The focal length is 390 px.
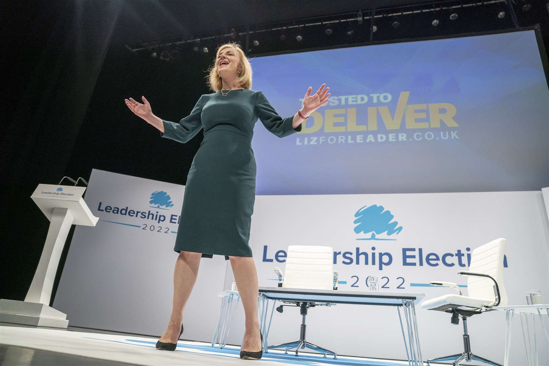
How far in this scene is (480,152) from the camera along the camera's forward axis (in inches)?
185

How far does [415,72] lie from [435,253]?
7.69ft

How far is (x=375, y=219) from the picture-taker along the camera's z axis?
4676mm

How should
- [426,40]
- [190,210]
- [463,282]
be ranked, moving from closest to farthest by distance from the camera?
[190,210] → [463,282] → [426,40]

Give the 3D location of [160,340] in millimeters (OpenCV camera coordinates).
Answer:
(-437, 602, 1500)

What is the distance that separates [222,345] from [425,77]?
4.02 metres

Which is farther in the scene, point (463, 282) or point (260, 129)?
point (260, 129)

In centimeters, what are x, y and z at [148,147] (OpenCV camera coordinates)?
(-186, -53, 579)

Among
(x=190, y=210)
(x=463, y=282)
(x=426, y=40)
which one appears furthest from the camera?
(x=426, y=40)

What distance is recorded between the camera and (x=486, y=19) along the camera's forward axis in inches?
207

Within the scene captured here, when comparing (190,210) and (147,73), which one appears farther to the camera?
(147,73)

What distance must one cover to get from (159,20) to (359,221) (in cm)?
405

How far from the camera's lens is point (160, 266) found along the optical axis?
500cm

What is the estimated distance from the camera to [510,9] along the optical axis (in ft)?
16.5

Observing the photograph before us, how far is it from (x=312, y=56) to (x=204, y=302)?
3624 millimetres

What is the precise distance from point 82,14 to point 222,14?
5.96 feet

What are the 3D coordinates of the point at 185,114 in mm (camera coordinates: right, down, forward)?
(-1334, -1029, 5887)

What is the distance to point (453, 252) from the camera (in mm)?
4383

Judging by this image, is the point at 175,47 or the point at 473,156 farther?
the point at 175,47

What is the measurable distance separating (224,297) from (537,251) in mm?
3309

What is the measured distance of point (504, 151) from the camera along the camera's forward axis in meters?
4.62

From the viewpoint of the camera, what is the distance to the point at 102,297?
191 inches

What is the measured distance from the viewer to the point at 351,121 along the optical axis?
5160mm
